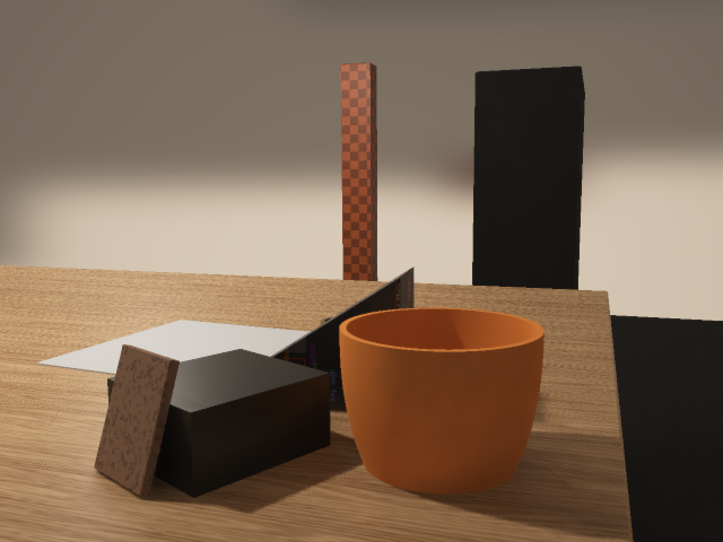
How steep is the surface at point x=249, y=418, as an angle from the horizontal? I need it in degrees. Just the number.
90
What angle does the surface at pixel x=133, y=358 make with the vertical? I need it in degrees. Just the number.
17
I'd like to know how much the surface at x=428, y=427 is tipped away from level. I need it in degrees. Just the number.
82
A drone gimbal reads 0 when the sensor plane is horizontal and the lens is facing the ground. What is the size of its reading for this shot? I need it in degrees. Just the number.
82
